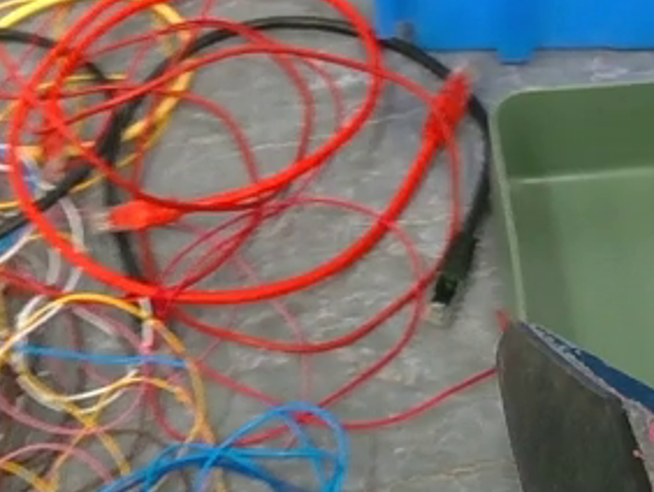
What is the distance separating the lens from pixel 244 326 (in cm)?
39.6

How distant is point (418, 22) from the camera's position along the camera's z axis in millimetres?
445

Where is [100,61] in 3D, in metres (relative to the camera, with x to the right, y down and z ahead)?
(-0.125, -0.102, 0.491)

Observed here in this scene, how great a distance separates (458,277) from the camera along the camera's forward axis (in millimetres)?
386

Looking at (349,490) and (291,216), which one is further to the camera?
(291,216)

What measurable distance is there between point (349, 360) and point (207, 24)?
212mm

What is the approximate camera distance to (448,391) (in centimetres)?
36.3

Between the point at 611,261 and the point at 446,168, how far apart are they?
8.5 cm

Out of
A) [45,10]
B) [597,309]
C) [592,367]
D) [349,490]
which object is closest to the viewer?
[592,367]

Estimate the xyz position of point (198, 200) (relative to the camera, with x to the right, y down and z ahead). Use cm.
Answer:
(-5.8, -2.0, 40.3)

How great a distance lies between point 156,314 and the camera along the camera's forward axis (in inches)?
15.54

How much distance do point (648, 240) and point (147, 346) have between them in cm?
21.8

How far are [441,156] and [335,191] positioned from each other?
2.07 inches

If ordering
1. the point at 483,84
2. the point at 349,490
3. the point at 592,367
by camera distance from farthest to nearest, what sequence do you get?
1. the point at 483,84
2. the point at 349,490
3. the point at 592,367

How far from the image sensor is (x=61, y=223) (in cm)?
43.0

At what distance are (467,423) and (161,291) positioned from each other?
0.458 feet

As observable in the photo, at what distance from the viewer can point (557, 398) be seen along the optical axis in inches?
5.01

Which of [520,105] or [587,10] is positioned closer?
[520,105]

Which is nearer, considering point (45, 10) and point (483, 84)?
point (483, 84)

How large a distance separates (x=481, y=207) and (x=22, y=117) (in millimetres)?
221

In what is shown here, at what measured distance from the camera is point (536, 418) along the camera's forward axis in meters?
0.136

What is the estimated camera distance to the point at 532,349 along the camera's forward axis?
13.8cm

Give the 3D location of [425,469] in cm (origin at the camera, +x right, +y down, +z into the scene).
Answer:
(3.7, 8.6, 35.5)
